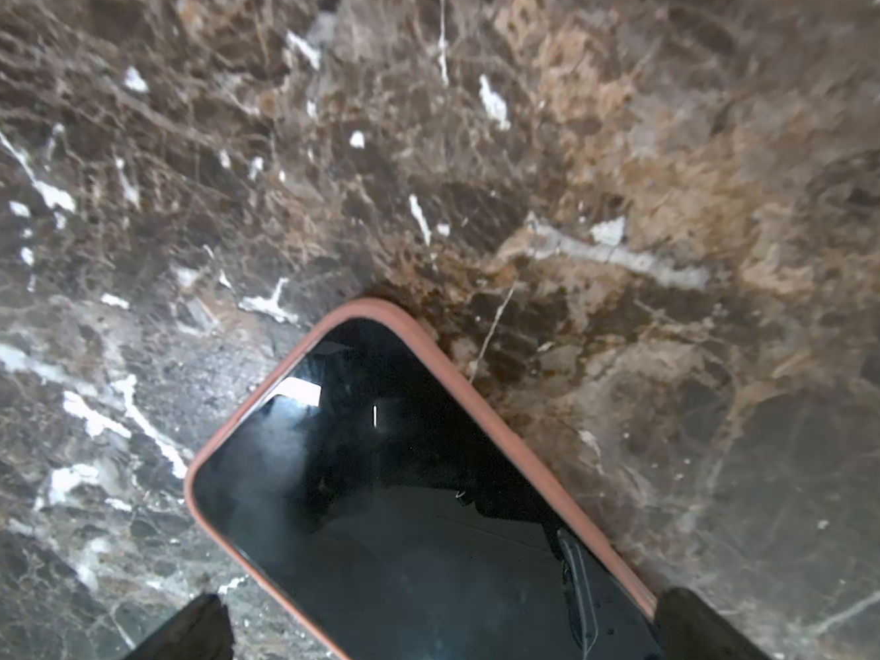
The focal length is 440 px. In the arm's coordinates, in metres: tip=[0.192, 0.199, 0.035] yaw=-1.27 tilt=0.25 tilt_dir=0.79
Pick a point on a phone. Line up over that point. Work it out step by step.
Phone: at (428, 518)
Where the gripper would land: (448, 552)
Offset right in the picture ≈ -0.005 m
Offset up in the picture ≈ 0.010 m
Picture right, in the arm's axes = (cos(yaw), sin(yaw)) = (cos(-1.27), sin(-1.27)) = (0.296, -0.955)
Picture up, in the arm's axes = (-sin(yaw), cos(yaw)) = (0.955, 0.296)
Move = offset right × picture right + offset up × picture up = -0.005 × (0.296, -0.955) + 0.010 × (0.955, 0.296) = (0.008, 0.008) m
New position = tip + move = (0.192, 0.199) + (0.008, 0.008) = (0.200, 0.207) m
Distance to move = √(0.008² + 0.008²) = 0.011 m
Already lined up (within 0.02 m)? 0.011 < 0.02, so yes
